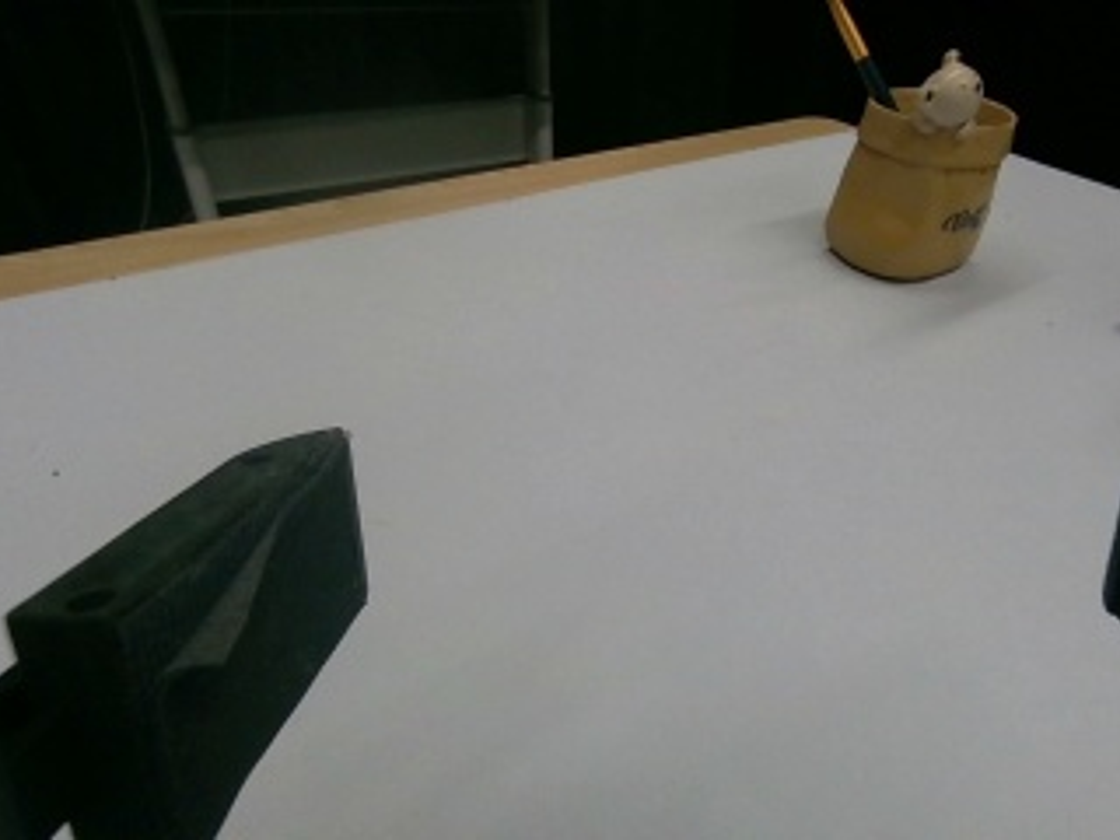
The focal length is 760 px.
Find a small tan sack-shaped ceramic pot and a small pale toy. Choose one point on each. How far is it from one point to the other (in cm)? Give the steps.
Small tan sack-shaped ceramic pot: pixel (911, 201), depth ≈ 36.5 cm
Small pale toy: pixel (950, 103), depth ≈ 33.0 cm
Gap across the image ≈ 3.3 cm
Depth gap = 36.5 - 33.0 = 3.5 cm
Distance = √(gap across the image² + depth gap²) = √(3.3² + 3.5²) = 4.8 cm
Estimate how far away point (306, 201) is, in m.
1.62
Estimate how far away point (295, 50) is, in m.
1.46
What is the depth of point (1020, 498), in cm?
26.2
